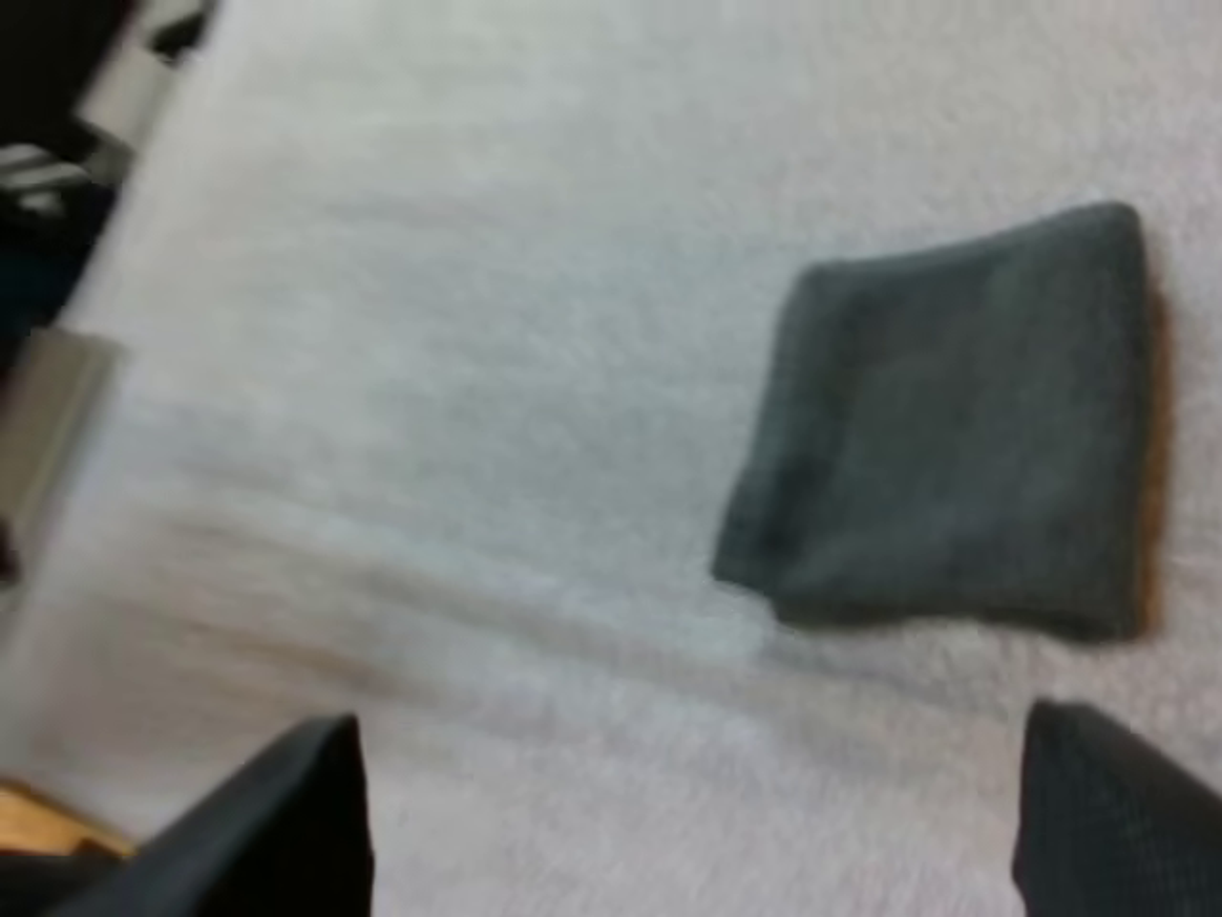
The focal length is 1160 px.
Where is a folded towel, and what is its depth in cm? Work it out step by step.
Location: (955, 430)
Endpoints: (762, 401), (1151, 424)
Span in the image = sqrt((1151 - 762)^2 + (424 - 401)^2) = 390 px
Actual span: about 14.9 cm
Depth = focal length * actual span / span in the image = 1160 * 14.9 / 390 = 44.3 cm
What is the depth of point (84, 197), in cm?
89.1
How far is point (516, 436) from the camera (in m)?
0.55
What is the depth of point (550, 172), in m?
0.60
